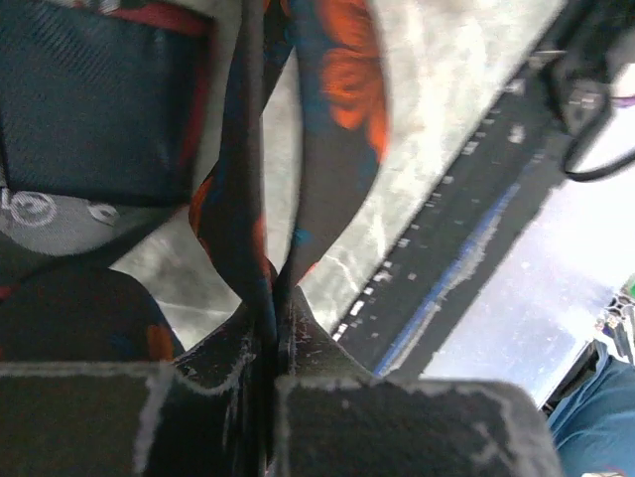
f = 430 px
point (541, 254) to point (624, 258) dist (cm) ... 25
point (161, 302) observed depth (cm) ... 16
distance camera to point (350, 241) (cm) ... 21
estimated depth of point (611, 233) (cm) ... 44
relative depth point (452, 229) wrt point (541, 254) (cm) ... -10
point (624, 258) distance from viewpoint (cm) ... 52
